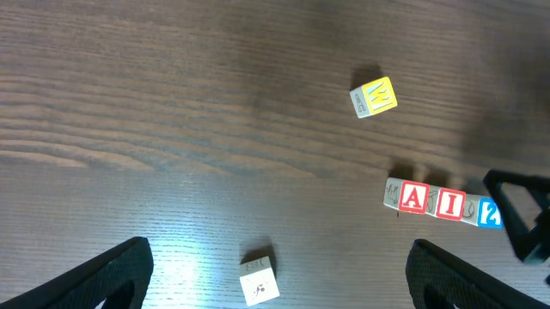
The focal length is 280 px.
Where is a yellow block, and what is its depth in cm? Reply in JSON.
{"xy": [376, 89], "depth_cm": 26.4}
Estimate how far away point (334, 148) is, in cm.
29.1
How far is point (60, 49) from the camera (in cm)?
25.6
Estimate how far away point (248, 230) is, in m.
0.281
